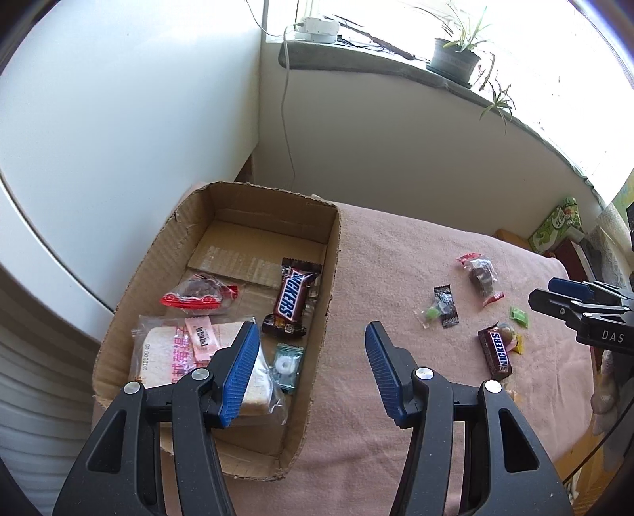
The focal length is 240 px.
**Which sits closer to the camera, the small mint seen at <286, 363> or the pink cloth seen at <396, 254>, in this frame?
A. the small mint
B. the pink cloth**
A.

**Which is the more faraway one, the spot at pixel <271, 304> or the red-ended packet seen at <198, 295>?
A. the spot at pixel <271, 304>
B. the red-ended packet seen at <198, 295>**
A.

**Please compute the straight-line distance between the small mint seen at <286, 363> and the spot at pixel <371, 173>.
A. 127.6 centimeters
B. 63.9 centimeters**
B.

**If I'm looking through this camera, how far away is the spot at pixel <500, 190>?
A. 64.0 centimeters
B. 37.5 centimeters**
A.

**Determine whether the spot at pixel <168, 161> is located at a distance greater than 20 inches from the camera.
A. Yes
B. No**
B.

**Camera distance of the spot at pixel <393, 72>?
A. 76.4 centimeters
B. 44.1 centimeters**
B.

